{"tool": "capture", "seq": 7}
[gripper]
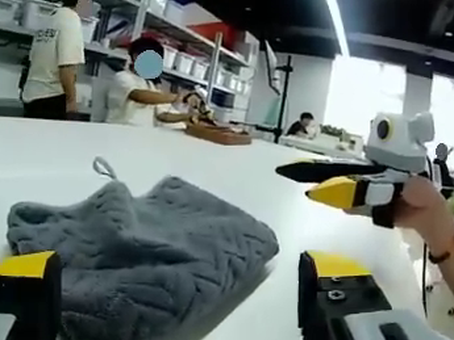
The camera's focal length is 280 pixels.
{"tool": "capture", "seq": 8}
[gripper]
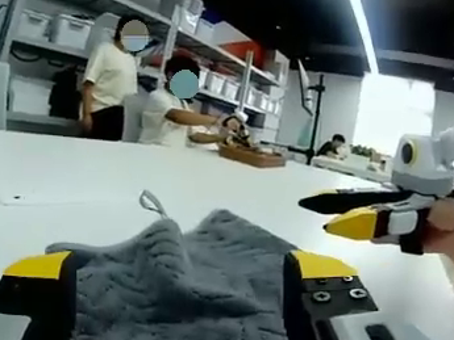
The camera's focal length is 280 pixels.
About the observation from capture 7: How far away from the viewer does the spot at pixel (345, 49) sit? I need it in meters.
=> About 4.66 m
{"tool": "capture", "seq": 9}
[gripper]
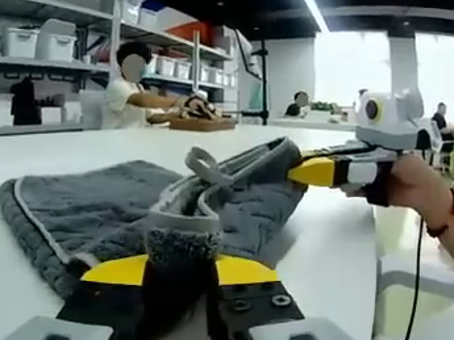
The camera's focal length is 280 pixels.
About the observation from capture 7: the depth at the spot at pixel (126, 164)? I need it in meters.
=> About 0.60 m
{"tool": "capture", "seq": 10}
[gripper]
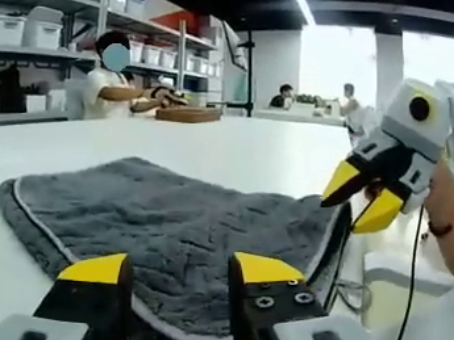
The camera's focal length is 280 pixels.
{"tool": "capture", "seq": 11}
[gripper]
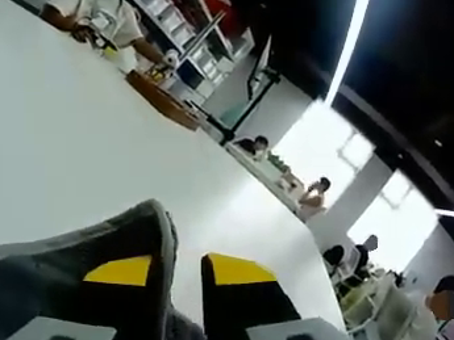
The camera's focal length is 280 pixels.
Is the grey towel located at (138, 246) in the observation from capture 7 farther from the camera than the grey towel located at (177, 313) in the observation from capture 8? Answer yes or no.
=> Yes
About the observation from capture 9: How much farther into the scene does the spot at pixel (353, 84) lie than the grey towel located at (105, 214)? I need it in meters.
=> About 4.74 m
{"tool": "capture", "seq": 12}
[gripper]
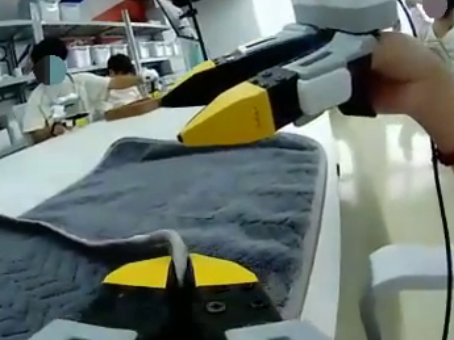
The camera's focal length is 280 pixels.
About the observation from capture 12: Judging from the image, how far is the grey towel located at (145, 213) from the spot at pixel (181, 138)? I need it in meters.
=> About 0.14 m
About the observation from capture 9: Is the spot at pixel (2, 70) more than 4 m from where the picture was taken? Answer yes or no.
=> No
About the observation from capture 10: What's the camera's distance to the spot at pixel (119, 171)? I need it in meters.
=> About 0.38 m
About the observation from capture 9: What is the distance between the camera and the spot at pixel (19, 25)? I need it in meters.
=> About 1.84 m
